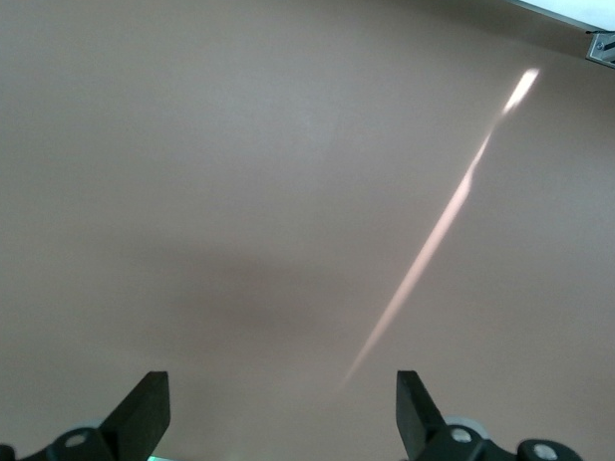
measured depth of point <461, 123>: 64.8 centimetres
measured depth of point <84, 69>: 58.8 centimetres
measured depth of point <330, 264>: 66.8 centimetres
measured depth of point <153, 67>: 59.5 centimetres
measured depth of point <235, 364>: 68.3 centimetres
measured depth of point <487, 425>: 74.5 centimetres
